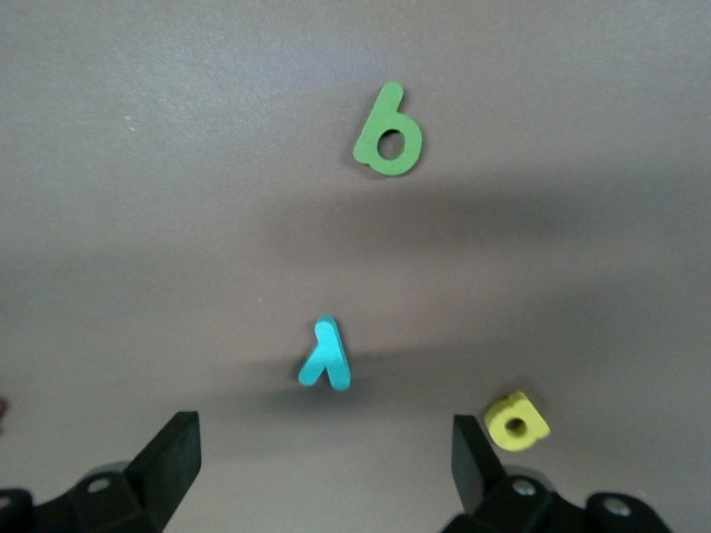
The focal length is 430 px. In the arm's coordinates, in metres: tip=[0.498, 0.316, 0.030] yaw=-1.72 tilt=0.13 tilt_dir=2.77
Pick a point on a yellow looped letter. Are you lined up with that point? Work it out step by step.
Yellow looped letter: at (514, 421)
Spot straight below the gripper: (335, 382)
Error right in the picture ≈ 0.087 m
Error up in the picture ≈ -0.026 m
Picture right, in the arm's axes = (cos(yaw), sin(yaw)) = (cos(-1.72), sin(-1.72)) = (-0.149, -0.989)
Picture up, in the arm's axes = (-sin(yaw), cos(yaw)) = (0.989, -0.149)
Move = error right × picture right + error up × picture up = 0.087 × (-0.149, -0.989) + (-0.026) × (0.989, -0.149) = (-0.039, -0.082) m
Goal = tip + move = (0.498, 0.316) + (-0.039, -0.082) = (0.459, 0.234) m
Length of the move = √((-0.039)² + (-0.082)²) = 0.091 m
Lined up (within 0.02 m)? 0.091 ≥ 0.02, so no
